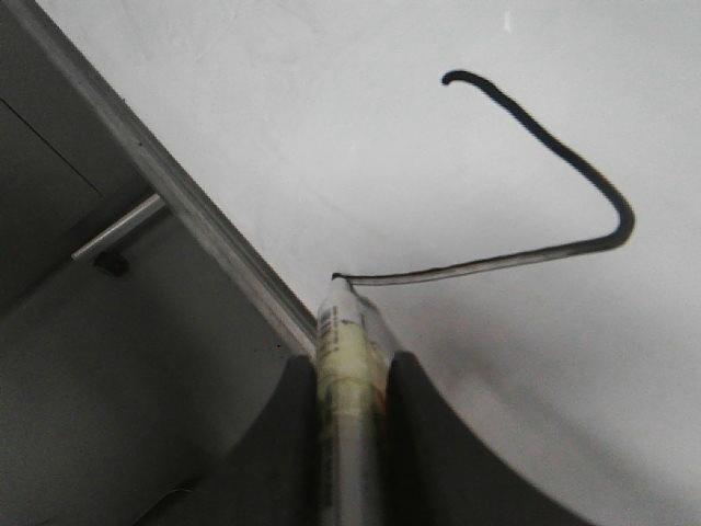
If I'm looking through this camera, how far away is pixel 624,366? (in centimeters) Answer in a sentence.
Pixel 624,366 is at a depth of 12.3 centimeters.

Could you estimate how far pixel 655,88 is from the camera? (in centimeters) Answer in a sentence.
The depth of pixel 655,88 is 10.8 centimeters.

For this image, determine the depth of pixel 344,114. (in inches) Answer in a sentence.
Looking through the camera, pixel 344,114 is about 6.3 inches away.

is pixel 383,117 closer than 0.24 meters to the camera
yes

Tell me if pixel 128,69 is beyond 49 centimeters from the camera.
no

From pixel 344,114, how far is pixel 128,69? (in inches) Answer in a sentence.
The segment joining pixel 344,114 and pixel 128,69 has a length of 4.8 inches.

